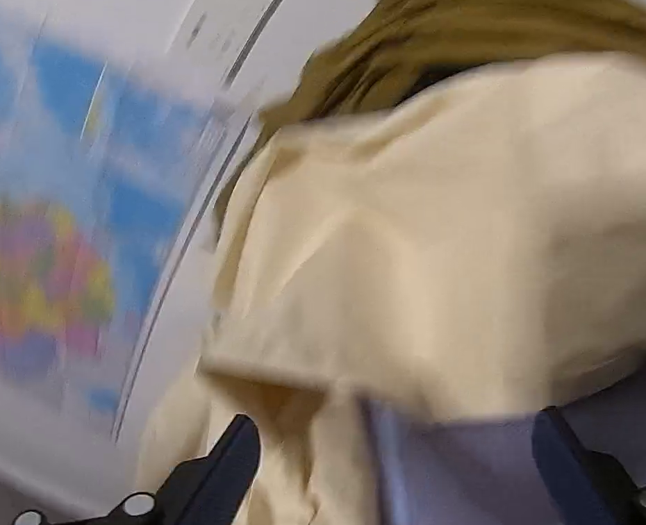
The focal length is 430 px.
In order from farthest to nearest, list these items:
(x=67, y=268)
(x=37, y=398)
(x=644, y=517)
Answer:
1. (x=37, y=398)
2. (x=67, y=268)
3. (x=644, y=517)

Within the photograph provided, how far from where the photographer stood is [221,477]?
0.085 meters

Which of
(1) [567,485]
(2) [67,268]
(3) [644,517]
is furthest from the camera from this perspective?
(2) [67,268]

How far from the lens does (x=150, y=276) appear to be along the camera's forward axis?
24.80 inches

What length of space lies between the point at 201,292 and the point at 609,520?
1.983ft

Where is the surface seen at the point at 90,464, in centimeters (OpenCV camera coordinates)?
(-73.5, 57.8, 106.0)

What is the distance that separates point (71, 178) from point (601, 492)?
0.663 meters

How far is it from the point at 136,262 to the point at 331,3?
1.509 ft

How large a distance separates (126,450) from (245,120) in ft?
3.084

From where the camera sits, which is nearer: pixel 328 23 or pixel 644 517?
pixel 644 517

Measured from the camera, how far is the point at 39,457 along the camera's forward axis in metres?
1.084

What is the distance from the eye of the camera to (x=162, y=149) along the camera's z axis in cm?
51.0

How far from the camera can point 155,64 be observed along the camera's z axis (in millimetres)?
452

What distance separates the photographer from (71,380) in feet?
2.679

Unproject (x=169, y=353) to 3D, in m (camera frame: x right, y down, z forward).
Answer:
(-0.275, 0.152, 0.710)

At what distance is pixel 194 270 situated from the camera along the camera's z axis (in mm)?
597

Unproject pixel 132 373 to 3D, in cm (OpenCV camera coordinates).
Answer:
(-39.0, 21.0, 78.0)

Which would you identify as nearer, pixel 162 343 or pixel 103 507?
pixel 162 343

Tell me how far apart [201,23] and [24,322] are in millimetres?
678

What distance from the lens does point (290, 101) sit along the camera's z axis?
373mm

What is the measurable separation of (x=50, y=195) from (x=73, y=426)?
69.1 centimetres

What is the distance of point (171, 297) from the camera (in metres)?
0.638

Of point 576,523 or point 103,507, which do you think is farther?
point 103,507
